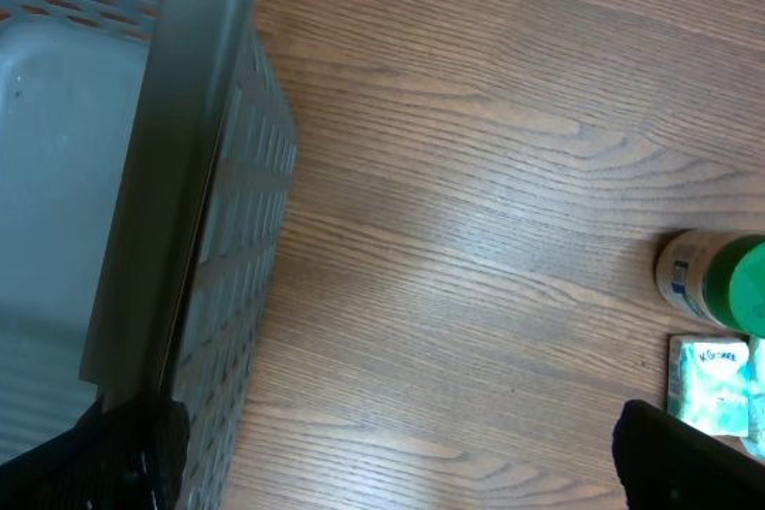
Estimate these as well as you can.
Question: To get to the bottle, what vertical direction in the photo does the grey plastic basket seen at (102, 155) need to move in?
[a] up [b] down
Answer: b

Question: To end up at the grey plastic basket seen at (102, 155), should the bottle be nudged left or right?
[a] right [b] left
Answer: b

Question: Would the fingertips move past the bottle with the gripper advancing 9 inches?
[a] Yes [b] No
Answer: a

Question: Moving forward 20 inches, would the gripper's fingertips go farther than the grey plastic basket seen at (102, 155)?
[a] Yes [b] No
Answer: a

